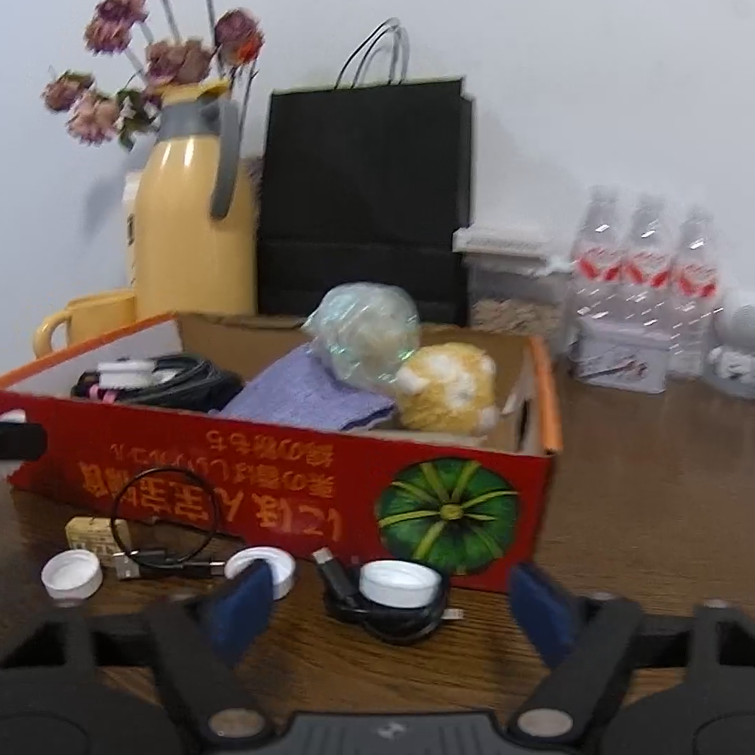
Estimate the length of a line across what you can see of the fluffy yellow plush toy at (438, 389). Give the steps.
Real span ≈ 5.3 cm
Opposite edges: (395, 389), (493, 389)
Apparent span = 493 − 395 = 98 px
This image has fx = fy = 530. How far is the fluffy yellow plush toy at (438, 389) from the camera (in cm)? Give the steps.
Depth = focal length × real span ÷ apparent span = 530 × 5.3 ÷ 98 = 28.7 cm
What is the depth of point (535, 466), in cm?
19.7
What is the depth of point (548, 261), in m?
0.497
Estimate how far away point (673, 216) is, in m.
0.555
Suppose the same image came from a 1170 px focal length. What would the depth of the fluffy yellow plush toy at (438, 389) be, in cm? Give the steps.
Depth = focal length × real span ÷ apparent span = 1170 × 5.3 ÷ 98 = 63.3 cm
